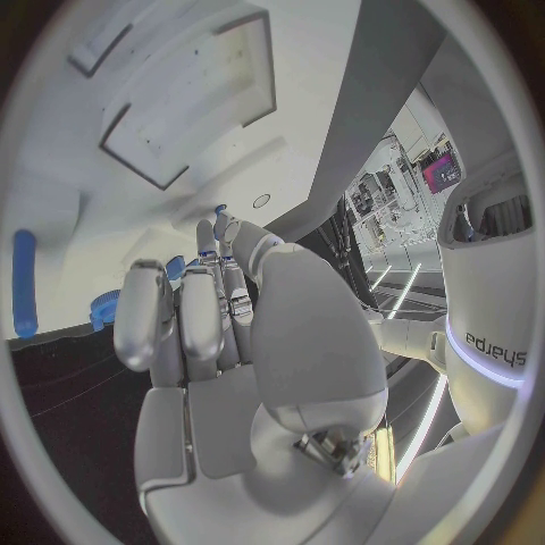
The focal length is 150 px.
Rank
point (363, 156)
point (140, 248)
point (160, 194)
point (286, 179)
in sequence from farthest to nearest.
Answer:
point (363, 156) → point (286, 179) → point (140, 248) → point (160, 194)

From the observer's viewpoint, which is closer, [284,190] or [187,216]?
[187,216]

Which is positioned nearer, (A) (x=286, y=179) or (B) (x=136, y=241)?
(B) (x=136, y=241)

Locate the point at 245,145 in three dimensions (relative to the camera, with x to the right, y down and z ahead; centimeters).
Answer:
(-1.4, -6.7, 8.8)

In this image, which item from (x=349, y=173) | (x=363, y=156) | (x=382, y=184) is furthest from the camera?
(x=382, y=184)

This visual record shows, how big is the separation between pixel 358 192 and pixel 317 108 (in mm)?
3457

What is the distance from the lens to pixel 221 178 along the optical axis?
102mm

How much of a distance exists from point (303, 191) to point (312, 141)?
98 mm

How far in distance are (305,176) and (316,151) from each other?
0.04 meters

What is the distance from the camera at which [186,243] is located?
0.15 m

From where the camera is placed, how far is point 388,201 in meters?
2.31

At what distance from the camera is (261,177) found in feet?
0.42

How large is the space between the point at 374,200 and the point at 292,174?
3.44 meters

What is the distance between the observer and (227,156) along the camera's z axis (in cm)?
8.7

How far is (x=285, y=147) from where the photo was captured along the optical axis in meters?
0.11

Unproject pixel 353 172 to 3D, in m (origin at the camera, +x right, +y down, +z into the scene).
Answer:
(0.174, -0.161, 0.253)

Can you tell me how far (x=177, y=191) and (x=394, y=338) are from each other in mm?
552

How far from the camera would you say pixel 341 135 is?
129mm

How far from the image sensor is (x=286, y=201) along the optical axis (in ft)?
0.71

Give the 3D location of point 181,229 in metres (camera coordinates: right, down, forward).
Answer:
(-0.080, -0.031, 0.127)

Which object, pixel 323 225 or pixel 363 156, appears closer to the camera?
pixel 363 156

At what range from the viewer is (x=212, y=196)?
11.5 centimetres

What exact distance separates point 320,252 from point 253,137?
0.65 meters
